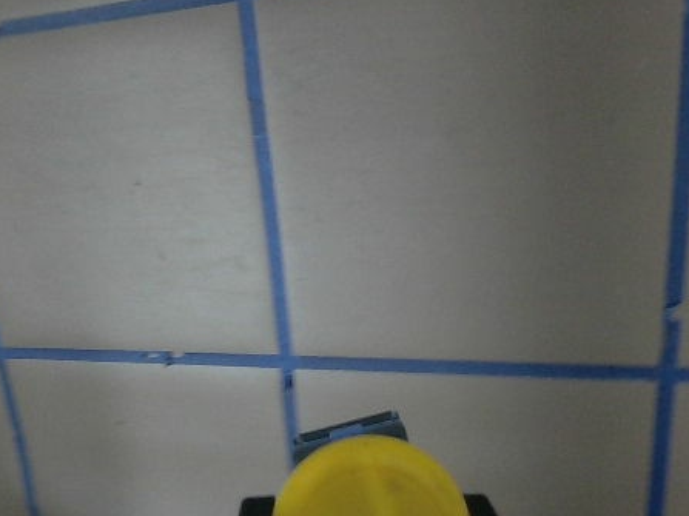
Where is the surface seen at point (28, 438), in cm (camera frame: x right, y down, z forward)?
(-26.5, 15.2, 58.5)

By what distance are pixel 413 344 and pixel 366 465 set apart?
1.093 feet

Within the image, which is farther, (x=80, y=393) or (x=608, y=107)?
(x=80, y=393)

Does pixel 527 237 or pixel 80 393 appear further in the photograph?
pixel 80 393

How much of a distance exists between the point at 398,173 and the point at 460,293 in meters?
0.085

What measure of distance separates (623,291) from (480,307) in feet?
0.271

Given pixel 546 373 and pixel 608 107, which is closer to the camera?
pixel 608 107

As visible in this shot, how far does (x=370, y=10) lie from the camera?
41.0cm

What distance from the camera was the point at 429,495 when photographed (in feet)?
0.452

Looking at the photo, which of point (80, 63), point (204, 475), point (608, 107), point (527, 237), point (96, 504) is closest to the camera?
point (608, 107)

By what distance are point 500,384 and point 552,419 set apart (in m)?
0.040

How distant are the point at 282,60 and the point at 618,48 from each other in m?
0.186

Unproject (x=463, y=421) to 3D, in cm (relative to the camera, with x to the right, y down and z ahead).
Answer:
(7.9, 10.9, 47.8)

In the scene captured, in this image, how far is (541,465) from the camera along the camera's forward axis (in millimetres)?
474

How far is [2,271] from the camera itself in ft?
1.764

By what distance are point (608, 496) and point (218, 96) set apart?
0.360 meters

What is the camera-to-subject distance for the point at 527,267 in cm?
43.5

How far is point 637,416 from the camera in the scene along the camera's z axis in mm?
447

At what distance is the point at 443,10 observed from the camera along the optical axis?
1.316 feet

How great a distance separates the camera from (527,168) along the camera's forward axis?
417 mm

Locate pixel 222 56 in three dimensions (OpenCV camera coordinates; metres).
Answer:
(-0.075, -0.124, 0.441)

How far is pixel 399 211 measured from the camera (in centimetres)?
44.4

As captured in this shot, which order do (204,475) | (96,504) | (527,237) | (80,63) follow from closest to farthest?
(527,237) → (80,63) → (204,475) → (96,504)
